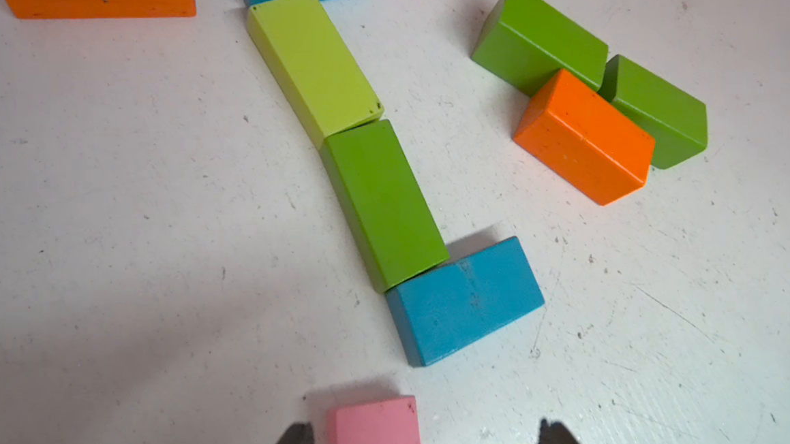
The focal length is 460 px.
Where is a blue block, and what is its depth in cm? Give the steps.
Pixel: (450, 306)
Opposite edges: (399, 331), (532, 273)
Size in the image = sqrt((532 - 399)^2 + (331 - 273)^2) = 145 px
Actual size: about 6.0 cm
Distance from the camera = focal length * actual size / size in the image = 460 * 6.0 / 145 = 19.0 cm
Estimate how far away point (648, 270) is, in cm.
23.5
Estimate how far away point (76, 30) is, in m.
0.170
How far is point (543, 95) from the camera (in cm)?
21.8
